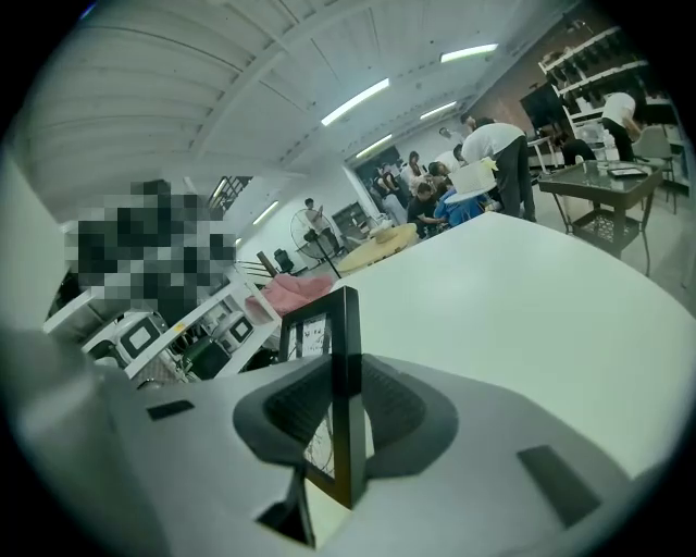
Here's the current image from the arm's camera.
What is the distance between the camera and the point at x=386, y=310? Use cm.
It's about 32.3 cm away.
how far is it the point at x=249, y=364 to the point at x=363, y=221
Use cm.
Somewhere around 396.0 cm.
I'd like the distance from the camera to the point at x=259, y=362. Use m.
I'd estimate 1.176 m.
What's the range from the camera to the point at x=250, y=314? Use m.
Its depth is about 1.486 m.
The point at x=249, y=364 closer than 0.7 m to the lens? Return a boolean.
false
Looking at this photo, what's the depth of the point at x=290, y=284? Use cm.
196.0 cm from the camera.
